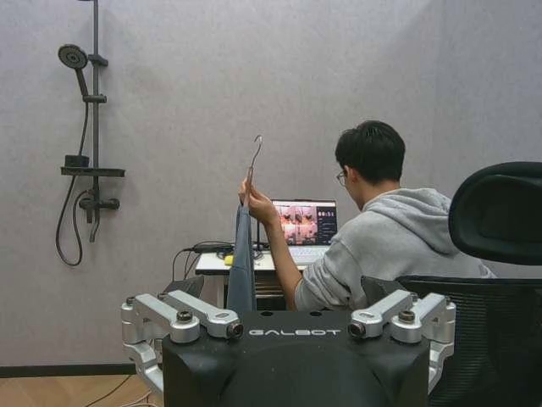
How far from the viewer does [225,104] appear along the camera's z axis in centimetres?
177.2

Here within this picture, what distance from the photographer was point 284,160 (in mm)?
1826

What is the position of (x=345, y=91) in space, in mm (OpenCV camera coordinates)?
(428, -633, 1828)

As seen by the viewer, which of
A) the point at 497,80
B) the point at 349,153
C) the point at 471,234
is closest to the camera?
the point at 471,234

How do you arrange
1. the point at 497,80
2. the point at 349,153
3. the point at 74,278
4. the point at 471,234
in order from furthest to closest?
the point at 74,278 → the point at 497,80 → the point at 349,153 → the point at 471,234

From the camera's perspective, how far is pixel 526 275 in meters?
1.28

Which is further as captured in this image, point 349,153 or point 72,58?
point 72,58

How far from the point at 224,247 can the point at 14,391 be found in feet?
4.31

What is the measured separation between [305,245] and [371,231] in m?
0.87

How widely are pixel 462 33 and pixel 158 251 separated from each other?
76.21 inches

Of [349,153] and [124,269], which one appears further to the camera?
[124,269]

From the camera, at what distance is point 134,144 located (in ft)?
5.72

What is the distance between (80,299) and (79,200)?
53.9 cm

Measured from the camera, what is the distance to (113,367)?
182.7 centimetres

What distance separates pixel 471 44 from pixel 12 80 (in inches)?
90.04

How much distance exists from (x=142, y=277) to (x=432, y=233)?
1.52 meters

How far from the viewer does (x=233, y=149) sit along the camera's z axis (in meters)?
1.79

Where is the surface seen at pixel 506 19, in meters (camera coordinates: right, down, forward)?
(1.017, -0.793, 1.404)

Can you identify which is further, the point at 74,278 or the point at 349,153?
the point at 74,278

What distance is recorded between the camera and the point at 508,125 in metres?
1.38

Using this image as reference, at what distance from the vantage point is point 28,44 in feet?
5.44

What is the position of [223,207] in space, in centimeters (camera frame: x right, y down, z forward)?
(-24.1, 0.8, 181.5)

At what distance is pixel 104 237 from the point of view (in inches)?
69.58
